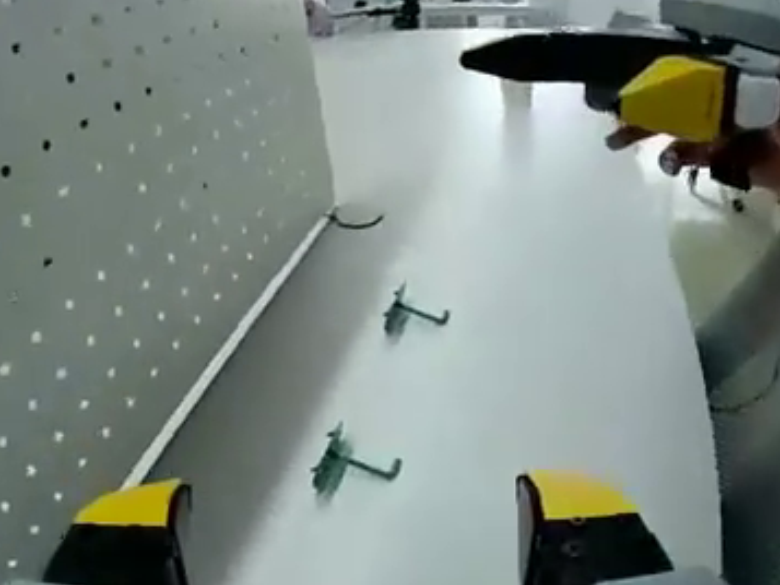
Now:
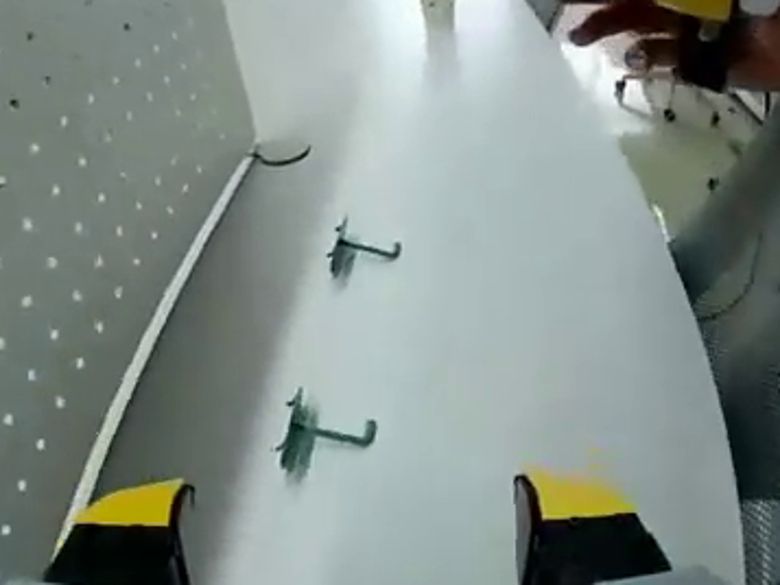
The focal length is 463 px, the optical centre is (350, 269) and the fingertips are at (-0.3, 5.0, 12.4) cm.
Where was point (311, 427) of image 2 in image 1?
[345, 457]
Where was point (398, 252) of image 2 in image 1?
[447, 318]
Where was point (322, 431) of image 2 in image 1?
[354, 461]
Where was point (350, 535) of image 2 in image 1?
[365, 556]
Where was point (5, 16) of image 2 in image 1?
[129, 70]
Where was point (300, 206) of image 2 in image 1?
[366, 270]
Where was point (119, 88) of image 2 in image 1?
[218, 142]
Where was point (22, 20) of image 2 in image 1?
[143, 75]
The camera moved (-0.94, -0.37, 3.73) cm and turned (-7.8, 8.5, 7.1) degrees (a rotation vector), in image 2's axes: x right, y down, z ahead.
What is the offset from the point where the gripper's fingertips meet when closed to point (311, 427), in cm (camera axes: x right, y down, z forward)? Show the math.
Match in image 1: (345, 457)
Lens distortion: too large to triangulate
Estimated depth ≈ 22.6 cm
Right of the camera ≈ -2.0 cm
Down from the camera ≈ 8.1 cm
From the fingertips = (right, down, depth) − fingertips = (-2.0, 8.1, 22.6) − (-0.3, 5.0, 12.4) = (-1.7, 3.1, 10.2) cm
Would the fingertips close on that exact spot? no
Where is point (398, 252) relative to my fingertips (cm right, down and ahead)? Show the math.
Match in image 1: (447, 318)
Lens distortion: too large to triangulate
Estimated depth ≈ 31.4 cm
Right of the camera = (x − centre x) × depth / focal length = (398 − 350) × 31.4 / 463 = 3.3 cm
Down from the camera = (y − centre y) × depth / focal length = (252 − 269) × 31.4 / 463 = -1.2 cm
From the fingertips = (right, down, depth) − fingertips = (3.3, -1.2, 31.4) − (-0.3, 5.0, 12.4) = (3.6, -6.2, 19.0) cm
Would the fingertips close on that exact spot? no
